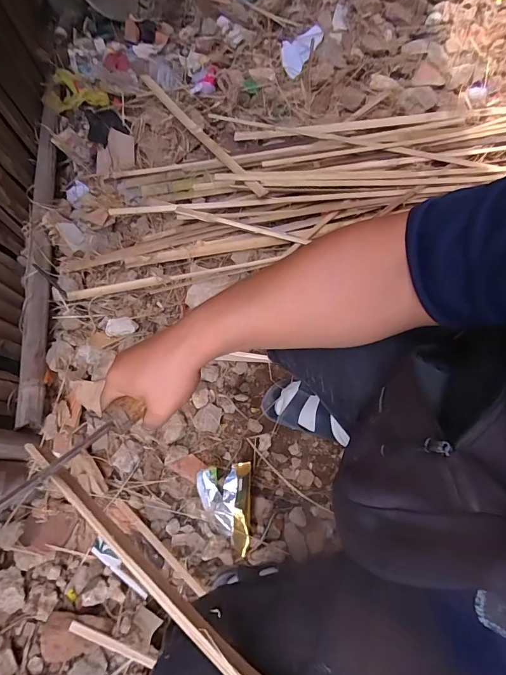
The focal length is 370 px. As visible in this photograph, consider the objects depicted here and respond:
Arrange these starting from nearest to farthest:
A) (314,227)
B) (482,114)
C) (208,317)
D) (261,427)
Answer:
1. (208,317)
2. (261,427)
3. (314,227)
4. (482,114)

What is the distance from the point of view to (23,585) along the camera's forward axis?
0.60 metres

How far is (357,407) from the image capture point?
0.42 metres

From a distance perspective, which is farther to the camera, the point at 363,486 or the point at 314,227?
the point at 314,227

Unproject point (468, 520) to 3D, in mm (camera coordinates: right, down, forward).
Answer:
(125, 106, 213)

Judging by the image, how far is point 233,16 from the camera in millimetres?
1106

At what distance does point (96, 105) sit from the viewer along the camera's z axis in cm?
99.5

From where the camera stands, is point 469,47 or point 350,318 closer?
point 350,318

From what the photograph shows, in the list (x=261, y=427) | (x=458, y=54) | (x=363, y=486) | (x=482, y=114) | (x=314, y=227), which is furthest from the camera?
(x=458, y=54)

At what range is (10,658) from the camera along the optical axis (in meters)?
0.56

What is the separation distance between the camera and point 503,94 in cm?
102.3

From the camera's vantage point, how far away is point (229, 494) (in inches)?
25.18

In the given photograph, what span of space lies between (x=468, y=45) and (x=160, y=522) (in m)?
1.43

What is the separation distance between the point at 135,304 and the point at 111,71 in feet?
2.23

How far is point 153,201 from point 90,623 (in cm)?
82.1

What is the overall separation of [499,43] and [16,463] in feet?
5.13

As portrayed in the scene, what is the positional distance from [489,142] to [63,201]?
3.412 ft

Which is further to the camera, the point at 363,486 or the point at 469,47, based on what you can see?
the point at 469,47

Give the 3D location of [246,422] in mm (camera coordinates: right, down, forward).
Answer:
(-13, 173, 747)

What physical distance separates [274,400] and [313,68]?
91.4cm

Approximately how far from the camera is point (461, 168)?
0.86 metres

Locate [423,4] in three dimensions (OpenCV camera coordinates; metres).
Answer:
(0.499, -0.972, 1.109)

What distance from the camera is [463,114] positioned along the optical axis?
3.087 feet
